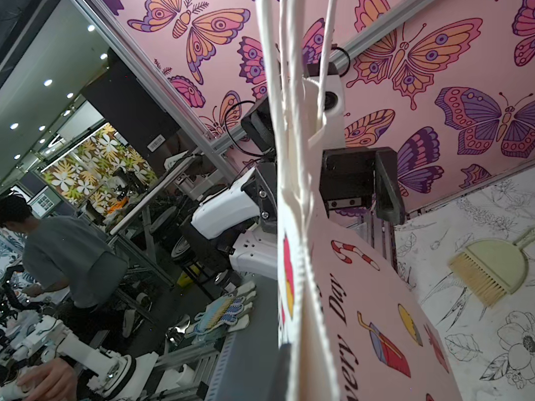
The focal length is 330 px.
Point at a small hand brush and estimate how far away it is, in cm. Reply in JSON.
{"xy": [489, 266], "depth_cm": 58.3}
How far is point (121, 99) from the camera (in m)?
0.905
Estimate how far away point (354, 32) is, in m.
0.679
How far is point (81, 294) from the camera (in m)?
2.429
